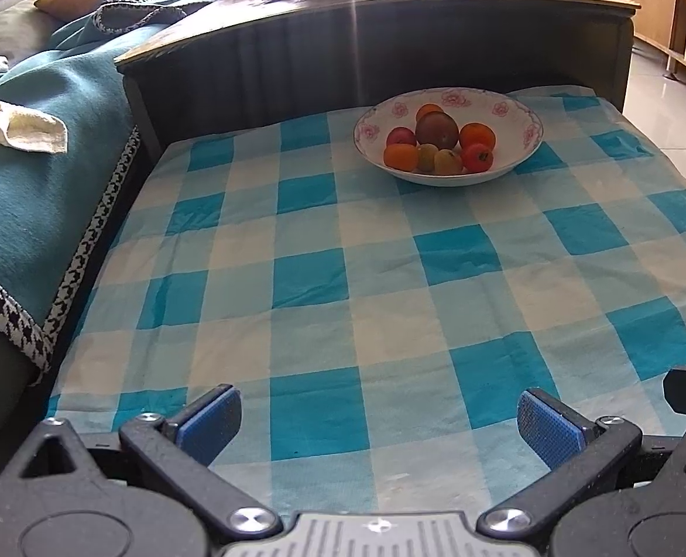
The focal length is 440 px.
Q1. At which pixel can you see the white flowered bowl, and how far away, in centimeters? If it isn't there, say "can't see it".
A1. x=518, y=117, 38.5 centimeters

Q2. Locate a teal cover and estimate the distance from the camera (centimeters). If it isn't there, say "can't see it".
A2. x=24, y=164, 28.6 centimeters

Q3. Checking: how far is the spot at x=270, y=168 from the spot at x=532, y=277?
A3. 27.9 centimeters

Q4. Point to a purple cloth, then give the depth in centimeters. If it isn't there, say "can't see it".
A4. can't see it

